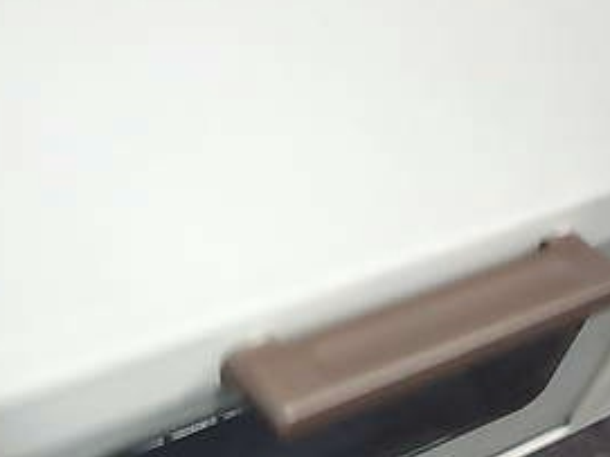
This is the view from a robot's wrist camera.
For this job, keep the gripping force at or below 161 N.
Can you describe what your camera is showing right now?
I have a close, slightly blurry view of what looks like a small oven with a plain white top. A brown bar handle sticks out along its front edge, above a dark front panel with a pale frame.
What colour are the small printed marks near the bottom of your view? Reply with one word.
White
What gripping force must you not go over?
161 N
What's the 3D distance the oven at (230, 131) to the surface at (21, 408)? [meters]
~0.120 metres.
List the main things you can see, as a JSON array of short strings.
["white top surface", "brown handle", "dark front panel", "pale frame"]
